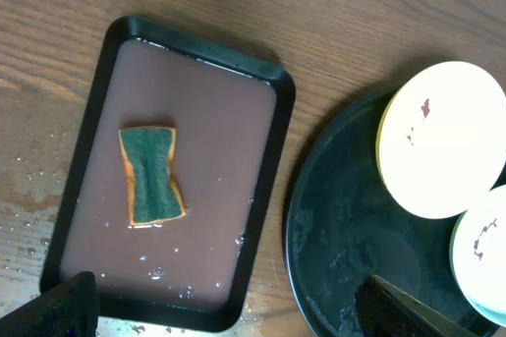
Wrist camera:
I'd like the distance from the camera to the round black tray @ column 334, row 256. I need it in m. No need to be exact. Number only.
0.38
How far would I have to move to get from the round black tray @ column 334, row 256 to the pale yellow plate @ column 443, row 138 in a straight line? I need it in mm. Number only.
203
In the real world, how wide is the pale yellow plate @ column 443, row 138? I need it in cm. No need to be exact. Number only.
19
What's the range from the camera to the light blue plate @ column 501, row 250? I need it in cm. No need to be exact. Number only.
42
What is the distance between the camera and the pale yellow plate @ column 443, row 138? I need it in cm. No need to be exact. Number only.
40
